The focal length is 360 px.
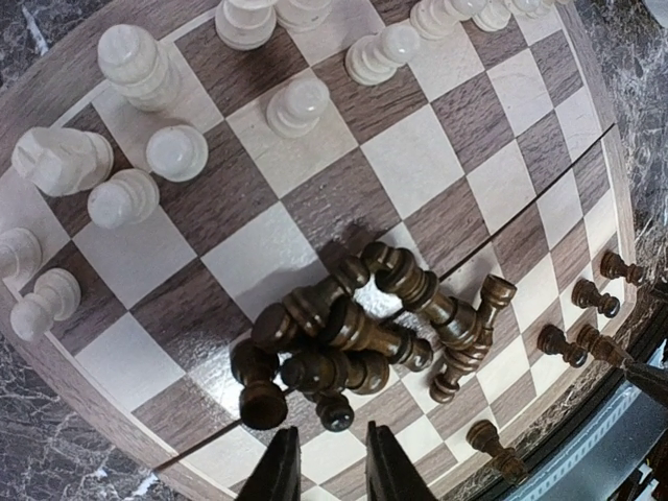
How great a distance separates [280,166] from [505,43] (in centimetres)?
10.4

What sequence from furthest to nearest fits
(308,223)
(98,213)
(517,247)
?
1. (517,247)
2. (308,223)
3. (98,213)

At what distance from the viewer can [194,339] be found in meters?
0.112

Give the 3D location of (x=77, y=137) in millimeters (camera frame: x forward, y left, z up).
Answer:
(69, 60, 28)

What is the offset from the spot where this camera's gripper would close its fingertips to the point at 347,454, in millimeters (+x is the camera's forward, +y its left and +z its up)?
(52, -7, -38)

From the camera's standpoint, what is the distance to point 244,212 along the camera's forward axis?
10.6 centimetres

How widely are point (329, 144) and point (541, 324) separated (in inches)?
5.51

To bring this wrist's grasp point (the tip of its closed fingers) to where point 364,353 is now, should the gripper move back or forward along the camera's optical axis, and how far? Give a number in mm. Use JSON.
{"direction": "forward", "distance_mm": 24}

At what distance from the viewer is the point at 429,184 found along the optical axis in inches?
4.73

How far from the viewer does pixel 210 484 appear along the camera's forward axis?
130 mm

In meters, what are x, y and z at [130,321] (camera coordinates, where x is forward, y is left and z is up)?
(0.105, 0.064, -0.023)

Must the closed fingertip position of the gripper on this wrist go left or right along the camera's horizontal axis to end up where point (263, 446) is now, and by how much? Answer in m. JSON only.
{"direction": "left", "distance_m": 0.028}

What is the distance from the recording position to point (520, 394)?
0.171m

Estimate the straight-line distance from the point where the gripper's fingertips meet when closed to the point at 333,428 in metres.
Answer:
0.011

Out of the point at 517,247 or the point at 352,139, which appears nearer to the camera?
the point at 352,139

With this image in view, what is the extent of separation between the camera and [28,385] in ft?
0.399

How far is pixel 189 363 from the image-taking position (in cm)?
11.4

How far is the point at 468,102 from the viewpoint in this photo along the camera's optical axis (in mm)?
116

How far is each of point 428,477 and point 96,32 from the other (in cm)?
24.8

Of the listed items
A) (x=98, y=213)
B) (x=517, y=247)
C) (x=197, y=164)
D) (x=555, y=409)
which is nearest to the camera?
(x=98, y=213)

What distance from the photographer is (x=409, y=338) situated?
120 mm

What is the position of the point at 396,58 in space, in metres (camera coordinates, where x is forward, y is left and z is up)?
(0.082, -0.018, 0.050)

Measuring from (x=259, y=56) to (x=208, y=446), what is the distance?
142 millimetres

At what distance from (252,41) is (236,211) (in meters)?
0.051

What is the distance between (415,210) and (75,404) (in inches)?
5.78

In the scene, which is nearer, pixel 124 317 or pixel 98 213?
pixel 98 213

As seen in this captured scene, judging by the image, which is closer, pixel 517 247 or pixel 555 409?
pixel 517 247
